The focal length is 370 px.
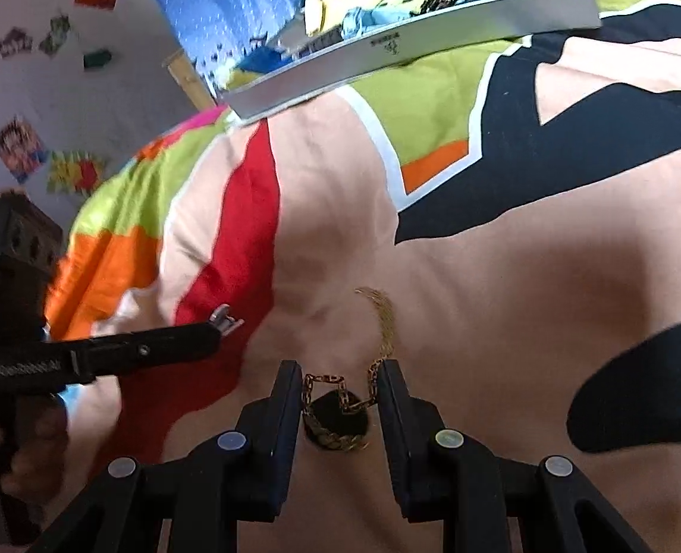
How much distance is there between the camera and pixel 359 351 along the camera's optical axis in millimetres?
183

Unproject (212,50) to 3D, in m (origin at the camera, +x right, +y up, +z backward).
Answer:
(-0.492, 0.868, -1.147)

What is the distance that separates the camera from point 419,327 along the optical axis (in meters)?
0.178

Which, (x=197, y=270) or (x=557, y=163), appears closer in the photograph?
(x=557, y=163)

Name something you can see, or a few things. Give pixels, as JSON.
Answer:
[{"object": "clip", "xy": [225, 319]}, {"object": "gold chain", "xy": [384, 322]}]

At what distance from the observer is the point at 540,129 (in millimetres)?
169

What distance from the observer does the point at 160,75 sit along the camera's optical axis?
6.686ft

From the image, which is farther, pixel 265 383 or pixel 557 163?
pixel 265 383

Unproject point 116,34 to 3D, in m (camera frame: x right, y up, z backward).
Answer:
(-1.519, 1.656, -1.727)

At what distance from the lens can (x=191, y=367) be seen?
0.224 metres

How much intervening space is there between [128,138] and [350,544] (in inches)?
99.25

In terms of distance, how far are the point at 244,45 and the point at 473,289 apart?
4.316ft

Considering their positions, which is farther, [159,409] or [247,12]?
[247,12]

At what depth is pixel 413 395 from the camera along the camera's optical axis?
0.150 m

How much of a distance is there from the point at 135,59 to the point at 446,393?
2.725 metres

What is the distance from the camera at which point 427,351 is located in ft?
0.547

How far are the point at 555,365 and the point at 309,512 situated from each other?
0.376 feet

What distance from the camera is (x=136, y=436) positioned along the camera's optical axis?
190 mm
